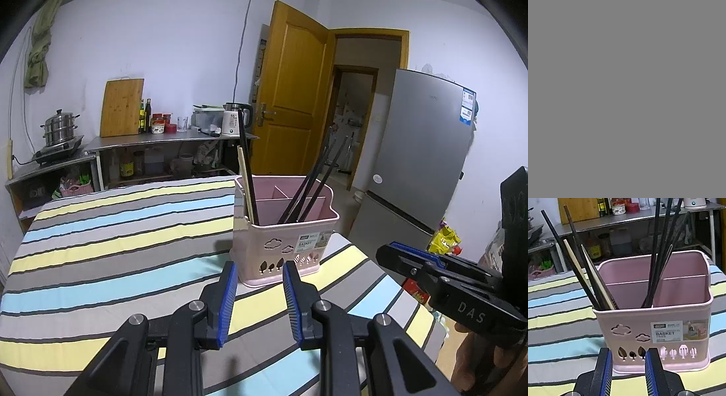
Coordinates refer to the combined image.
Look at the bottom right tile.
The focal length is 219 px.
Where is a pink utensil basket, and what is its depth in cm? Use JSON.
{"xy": [657, 332], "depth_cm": 26.6}
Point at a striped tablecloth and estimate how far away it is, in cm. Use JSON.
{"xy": [543, 318], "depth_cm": 48.6}
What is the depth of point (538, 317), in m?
0.49
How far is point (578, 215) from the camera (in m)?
1.57
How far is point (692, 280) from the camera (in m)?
0.27
